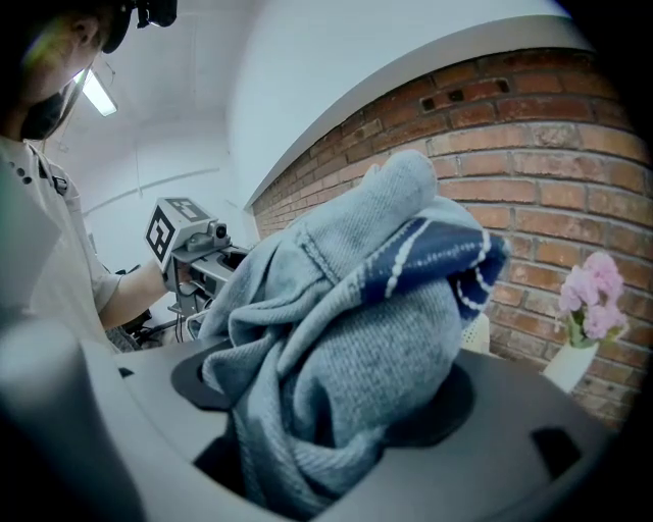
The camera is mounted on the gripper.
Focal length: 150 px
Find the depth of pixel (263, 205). 61.6 inches
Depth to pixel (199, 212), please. 7.2 inches
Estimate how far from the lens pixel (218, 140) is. 67.6 inches
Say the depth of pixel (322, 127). 17.3 inches
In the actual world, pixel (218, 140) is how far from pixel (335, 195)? 97.1 inches
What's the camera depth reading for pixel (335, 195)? 25.0 inches
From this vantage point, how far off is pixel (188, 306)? 6.8 inches
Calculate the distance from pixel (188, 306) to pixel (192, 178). 98.1 inches
